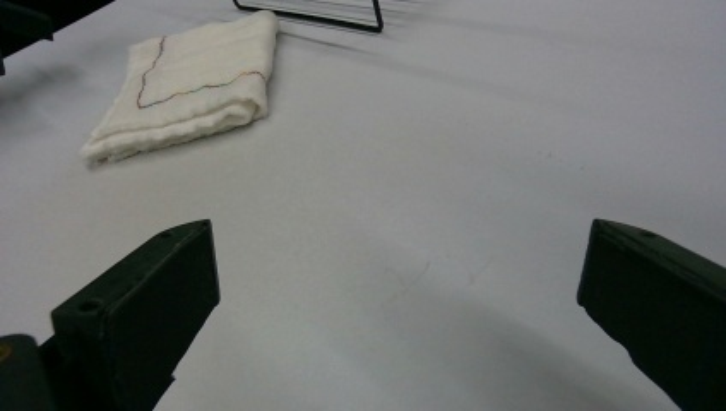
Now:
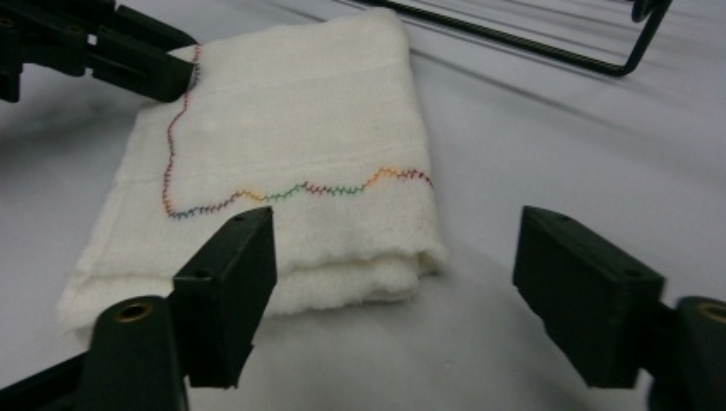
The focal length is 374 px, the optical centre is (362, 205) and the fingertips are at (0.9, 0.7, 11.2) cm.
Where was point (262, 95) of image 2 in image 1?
[194, 54]
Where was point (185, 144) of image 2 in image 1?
[151, 79]
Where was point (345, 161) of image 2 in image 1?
[226, 74]
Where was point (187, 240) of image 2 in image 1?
[147, 116]
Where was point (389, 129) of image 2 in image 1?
[249, 59]
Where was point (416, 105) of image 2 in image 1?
[269, 50]
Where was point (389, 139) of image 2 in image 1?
[248, 62]
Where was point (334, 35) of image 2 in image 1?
[236, 25]
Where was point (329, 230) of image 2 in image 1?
[213, 98]
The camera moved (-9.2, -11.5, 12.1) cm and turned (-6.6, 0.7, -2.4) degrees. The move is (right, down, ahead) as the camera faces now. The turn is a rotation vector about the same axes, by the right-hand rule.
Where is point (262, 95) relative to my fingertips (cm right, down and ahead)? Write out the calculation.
Same point in image 1: (194, 54)
Lens distortion: small
Without the rotation = (194, 54) rotated by (6.6, -0.7, 2.4) degrees = (186, -7)
Shift in y = -7 - 95 = -102 px
Pixels from centre = -7 - 205 = -212 px
Depth = (focal length * move down - pixels from centre * move ahead) / shift = (374 * (-11.5) - (-212) * 12.1) / (-102) = (-4301 - (-2565.2)) / (-102) = -1735.8 / (-102) = 17.0 cm
Right of the camera = (x - centre x) * depth / focal length = (262 - 362) * 17.0 / 374 = -4.5 cm
Down from the camera = (y - centre y) * depth / focal length = (95 - 205) * 17.0 / 374 = -5.0 cm
Offset = (right, down, depth) - fingertips = (-4.5, -5.0, 17.0) - (0.9, 0.7, 11.2) = (-5.4, -5.7, 5.8) cm
Between the fingers? no
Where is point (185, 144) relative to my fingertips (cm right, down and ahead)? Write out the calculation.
Same point in image 1: (151, 79)
Lens distortion: small
Without the rotation = (151, 79) rotated by (6.6, -0.7, 2.4) degrees = (141, 18)
Shift in y = 18 - 144 = -126 px
Pixels from centre = 18 - 205 = -187 px
Depth = (focal length * move down - pixels from centre * move ahead) / shift = (374 * (-11.5) - (-187) * 12.1) / (-126) = (-4301 - (-2262.7)) / (-126) = -2038.3 / (-126) = 16.2 cm
Right of the camera = (x - centre x) * depth / focal length = (185 - 362) * 16.2 / 374 = -7.7 cm
Down from the camera = (y - centre y) * depth / focal length = (144 - 205) * 16.2 / 374 = -2.6 cm
Offset = (right, down, depth) - fingertips = (-7.7, -2.6, 16.2) - (0.9, 0.7, 11.2) = (-8.6, -3.3, 5.0) cm
Between the fingers? no
